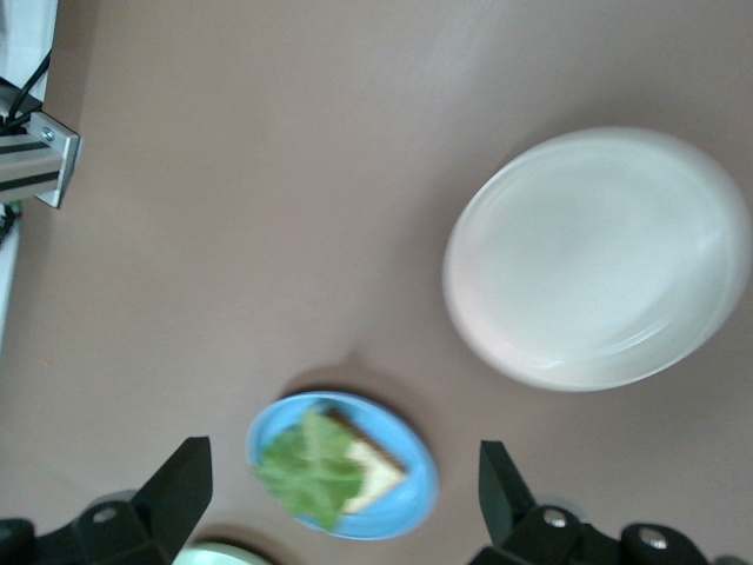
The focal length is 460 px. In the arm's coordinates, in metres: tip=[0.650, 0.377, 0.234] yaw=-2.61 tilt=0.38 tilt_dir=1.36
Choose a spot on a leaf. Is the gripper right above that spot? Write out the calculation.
Leaf: pixel (307, 471)
Where the gripper would land: (438, 249)
Error right in the image ~ -0.120 m
Error up in the image ~ -0.235 m
Image right, in the arm's axes = (cos(yaw), sin(yaw)) = (cos(-2.61), sin(-2.61)) = (-0.862, -0.507)
Image up, in the arm's axes = (-sin(yaw), cos(yaw)) = (0.507, -0.862)
Move = error right * image right + error up * image up = -0.120 * (-0.862, -0.507) + (-0.235) * (0.507, -0.862) = (-0.016, 0.263) m
New position = tip + move = (0.650, 0.377) + (-0.016, 0.263) = (0.634, 0.640) m
Length of the move = sqrt((-0.016)**2 + 0.263**2) = 0.263 m
Lined up (within 0.02 m)? 0.263 >= 0.02, so no
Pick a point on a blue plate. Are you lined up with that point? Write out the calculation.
Blue plate: pixel (406, 506)
Where the gripper would land: (438, 249)
Error right in the image ~ -0.022 m
Error up in the image ~ -0.285 m
Image right, in the arm's axes = (cos(yaw), sin(yaw)) = (cos(-2.61), sin(-2.61)) = (-0.862, -0.507)
Image up, in the arm's axes = (-sin(yaw), cos(yaw)) = (0.507, -0.862)
Move = error right * image right + error up * image up = -0.022 * (-0.862, -0.507) + (-0.285) * (0.507, -0.862) = (-0.126, 0.257) m
New position = tip + move = (0.650, 0.377) + (-0.126, 0.257) = (0.524, 0.634) m
Length of the move = sqrt((-0.126)**2 + 0.257**2) = 0.286 m
Lined up (within 0.02 m)? 0.286 >= 0.02, so no
